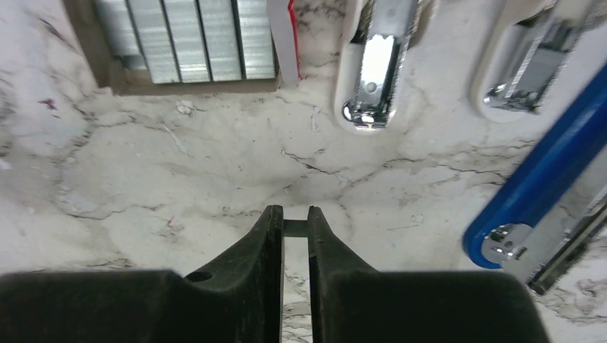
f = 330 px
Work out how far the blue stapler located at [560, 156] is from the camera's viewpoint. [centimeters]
Somewhere near 14.7 cm.
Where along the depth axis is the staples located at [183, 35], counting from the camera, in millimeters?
128 mm, roughly.
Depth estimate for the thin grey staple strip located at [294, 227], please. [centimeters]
Its depth is about 15.9 cm.
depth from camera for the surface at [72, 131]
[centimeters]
Somewhere near 15.5 cm.
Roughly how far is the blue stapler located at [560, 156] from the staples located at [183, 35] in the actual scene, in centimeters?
Roughly 17.3 cm.
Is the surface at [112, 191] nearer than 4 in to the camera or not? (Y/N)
N
